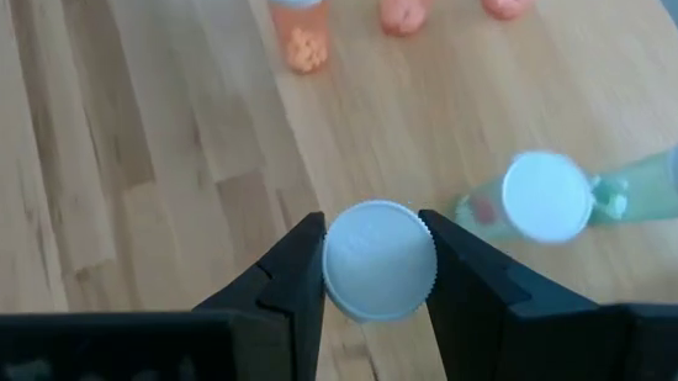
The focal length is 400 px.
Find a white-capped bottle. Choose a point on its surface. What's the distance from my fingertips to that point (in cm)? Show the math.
Where the fingertips would meet: at (376, 227), depth ≈ 10.9 cm
White-capped bottle: at (380, 260), depth ≈ 8.8 cm
Forward = object depth − fingertip depth = 8.8 − 10.9 = -2.1 cm
Right of the fingertips ≈ -0.1 cm
Down from the fingertips ≈ 0.4 cm
Distance = √(forward² + right² + down²) = √((-2.1)² + (-0.1)² + 0.4²) = 2.1 cm
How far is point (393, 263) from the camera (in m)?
0.087
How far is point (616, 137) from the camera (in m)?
0.189
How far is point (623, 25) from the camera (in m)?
0.202
